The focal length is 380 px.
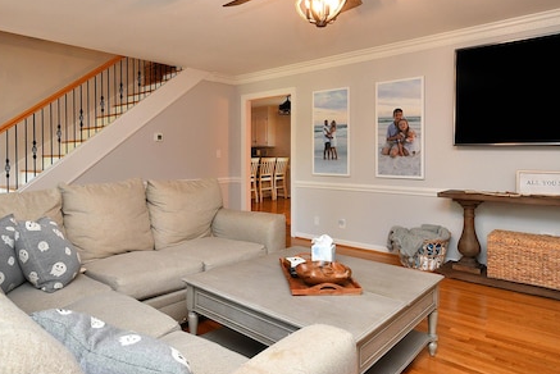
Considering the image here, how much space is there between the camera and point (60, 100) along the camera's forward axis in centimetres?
543

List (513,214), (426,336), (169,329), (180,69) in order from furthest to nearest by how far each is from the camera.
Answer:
(180,69), (513,214), (426,336), (169,329)

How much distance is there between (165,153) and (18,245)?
3.40m

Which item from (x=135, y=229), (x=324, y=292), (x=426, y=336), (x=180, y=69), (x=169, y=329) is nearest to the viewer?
(x=169, y=329)

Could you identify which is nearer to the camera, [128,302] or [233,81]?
[128,302]

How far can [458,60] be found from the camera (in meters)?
3.77

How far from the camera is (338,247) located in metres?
4.87

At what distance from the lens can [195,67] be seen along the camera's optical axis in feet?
17.1

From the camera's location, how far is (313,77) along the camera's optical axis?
4956 millimetres

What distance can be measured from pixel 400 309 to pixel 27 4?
3496mm

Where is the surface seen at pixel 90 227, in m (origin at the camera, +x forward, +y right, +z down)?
(2.52, -1.26, 0.26)

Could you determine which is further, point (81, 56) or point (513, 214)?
point (81, 56)

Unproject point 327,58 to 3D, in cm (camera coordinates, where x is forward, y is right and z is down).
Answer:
(472, 60, -164)

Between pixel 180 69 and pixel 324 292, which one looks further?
pixel 180 69

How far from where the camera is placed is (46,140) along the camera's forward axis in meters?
5.33

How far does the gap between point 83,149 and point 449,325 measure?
13.5 feet

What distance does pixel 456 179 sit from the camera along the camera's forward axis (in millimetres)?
3973

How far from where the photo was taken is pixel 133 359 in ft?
2.66

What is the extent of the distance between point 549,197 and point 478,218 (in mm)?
717

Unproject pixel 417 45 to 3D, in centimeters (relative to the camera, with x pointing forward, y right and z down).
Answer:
(402, 147, -153)

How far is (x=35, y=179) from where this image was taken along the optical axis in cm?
413

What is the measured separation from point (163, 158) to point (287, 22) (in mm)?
2722

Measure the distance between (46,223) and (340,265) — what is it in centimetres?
164
